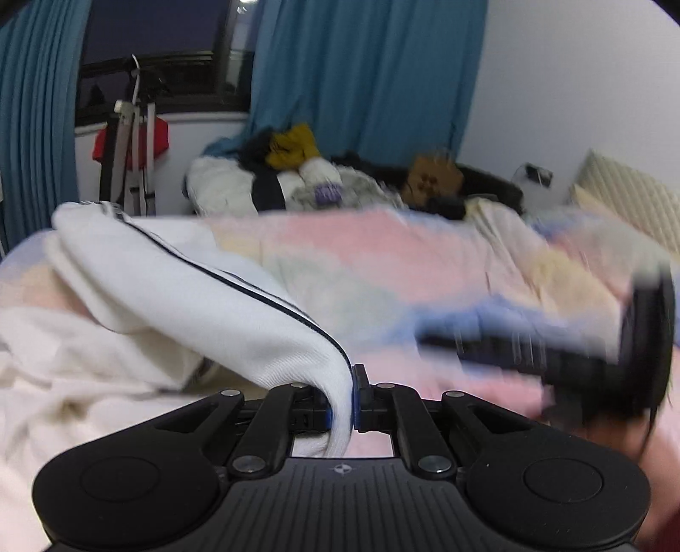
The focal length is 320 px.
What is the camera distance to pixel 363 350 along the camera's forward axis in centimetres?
42.4

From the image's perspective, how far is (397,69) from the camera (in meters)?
1.473

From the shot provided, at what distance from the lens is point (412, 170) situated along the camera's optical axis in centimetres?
166.3

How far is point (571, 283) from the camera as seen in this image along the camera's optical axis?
1.974 ft

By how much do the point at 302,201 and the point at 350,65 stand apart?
3.013ft

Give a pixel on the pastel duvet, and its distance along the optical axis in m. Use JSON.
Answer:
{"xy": [383, 263], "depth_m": 0.618}

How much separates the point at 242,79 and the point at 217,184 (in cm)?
84.4

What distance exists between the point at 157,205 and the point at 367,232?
1311 mm

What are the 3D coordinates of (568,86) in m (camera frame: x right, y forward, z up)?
(1.192, 1.079, 1.083)

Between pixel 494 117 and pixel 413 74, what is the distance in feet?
1.893

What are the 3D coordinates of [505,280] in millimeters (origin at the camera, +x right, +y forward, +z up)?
(388, 692, 26)

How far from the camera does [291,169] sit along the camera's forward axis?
1.195 meters

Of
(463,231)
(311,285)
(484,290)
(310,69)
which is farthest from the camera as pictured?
(310,69)

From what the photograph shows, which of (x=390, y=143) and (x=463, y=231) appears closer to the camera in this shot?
(x=463, y=231)

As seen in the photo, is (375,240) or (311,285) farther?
(375,240)

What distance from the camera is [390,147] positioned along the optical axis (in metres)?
1.738

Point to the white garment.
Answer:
(179,297)

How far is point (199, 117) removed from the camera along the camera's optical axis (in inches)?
50.87

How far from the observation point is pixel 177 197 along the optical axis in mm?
1453
